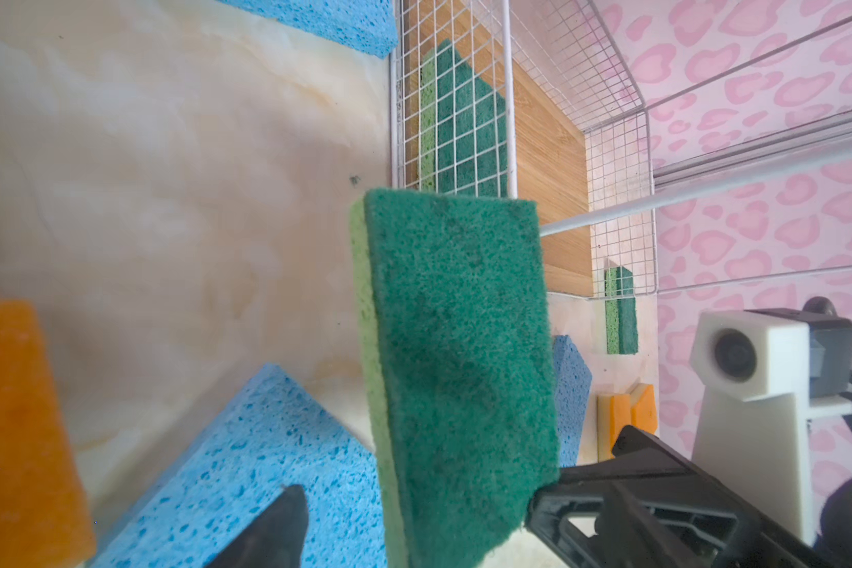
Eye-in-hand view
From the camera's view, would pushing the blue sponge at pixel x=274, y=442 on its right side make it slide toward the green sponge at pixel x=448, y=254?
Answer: no
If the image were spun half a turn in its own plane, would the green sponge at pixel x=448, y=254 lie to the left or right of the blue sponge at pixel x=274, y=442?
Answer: left
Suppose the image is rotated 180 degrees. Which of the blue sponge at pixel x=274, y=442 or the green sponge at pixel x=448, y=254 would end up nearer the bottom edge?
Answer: the green sponge
